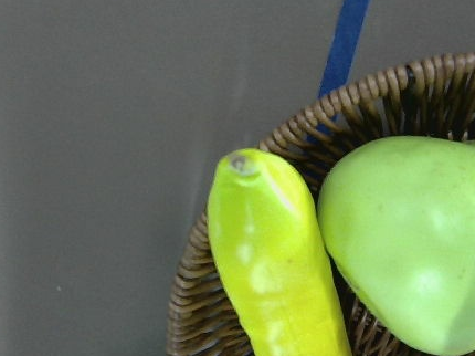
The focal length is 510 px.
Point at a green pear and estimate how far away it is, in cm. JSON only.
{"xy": [436, 227], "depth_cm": 14.8}
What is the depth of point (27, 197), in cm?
23.2
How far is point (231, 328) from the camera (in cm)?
20.8
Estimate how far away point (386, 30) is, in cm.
20.3
